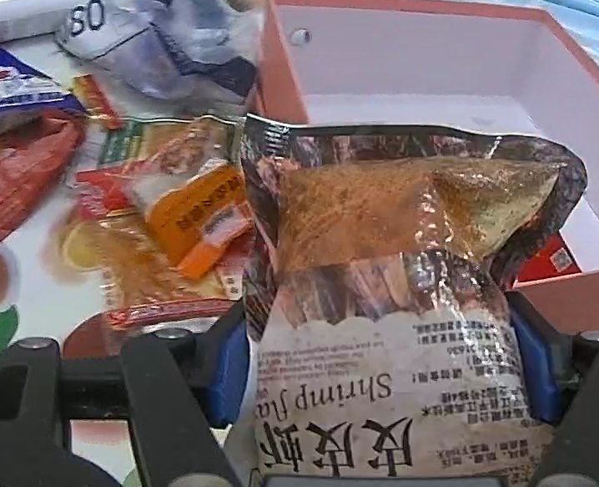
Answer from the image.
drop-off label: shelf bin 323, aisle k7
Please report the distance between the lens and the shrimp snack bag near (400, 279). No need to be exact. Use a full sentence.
The camera's distance to the shrimp snack bag near (400, 279) comes out to 128 mm.

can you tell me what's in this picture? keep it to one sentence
a black gripper with blue pads is up against a bag of snacks, with an open box behind it and other colourful packets lying on a patterned surface to the left.

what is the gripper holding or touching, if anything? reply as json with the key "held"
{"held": "snack bag"}

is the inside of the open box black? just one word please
white

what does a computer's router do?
passes data between networks

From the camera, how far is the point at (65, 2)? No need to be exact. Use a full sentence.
Looking through the camera, the point at (65, 2) is about 583 mm away.

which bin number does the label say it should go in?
it should go in bin 323.

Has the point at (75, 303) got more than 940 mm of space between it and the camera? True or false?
False

